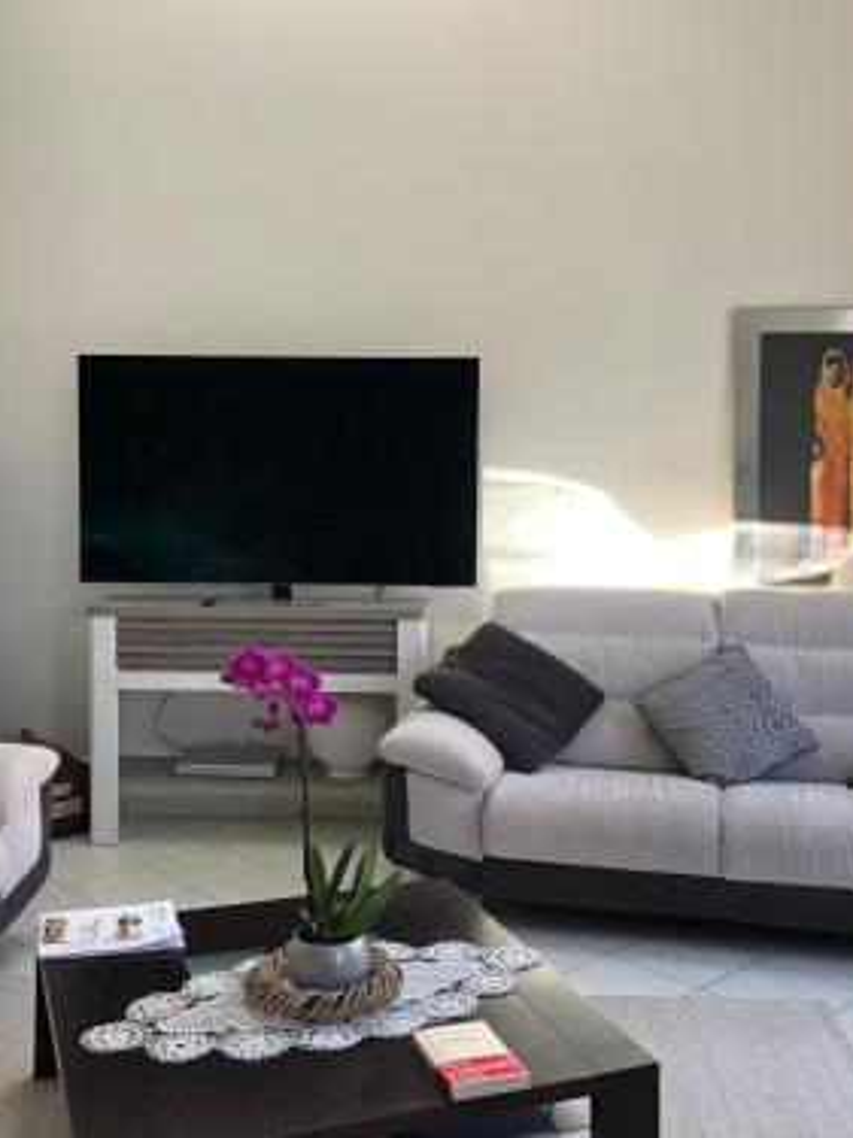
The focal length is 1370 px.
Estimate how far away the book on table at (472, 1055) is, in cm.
219.7
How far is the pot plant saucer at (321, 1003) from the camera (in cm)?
236.7
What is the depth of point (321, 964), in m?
2.387
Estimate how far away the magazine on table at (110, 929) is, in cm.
278.0
